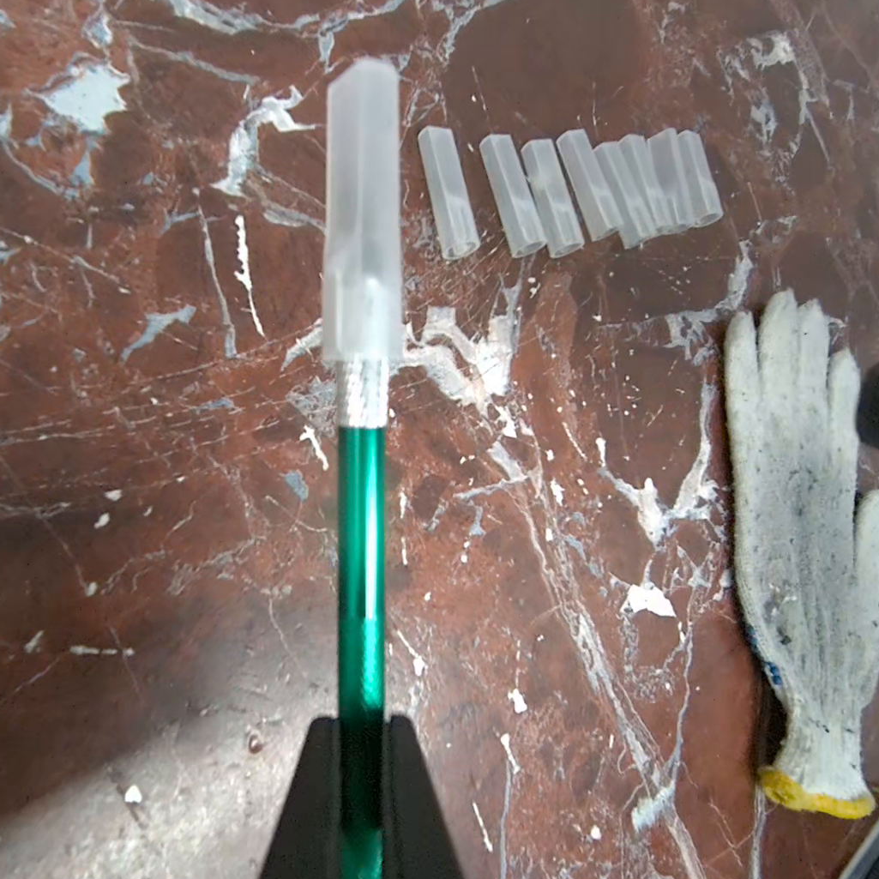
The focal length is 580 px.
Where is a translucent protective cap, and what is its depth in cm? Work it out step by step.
Pixel: (360, 213)
Opposite edges: (363, 59), (363, 361)
Apparent size = 361 − 59 = 302 px
Real size ≈ 4.2 cm
Depth = focal length × real size ÷ apparent size = 580 × 4.2 ÷ 302 = 8.1 cm
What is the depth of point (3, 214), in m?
0.134
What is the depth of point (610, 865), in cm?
19.7
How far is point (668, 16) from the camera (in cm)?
28.0
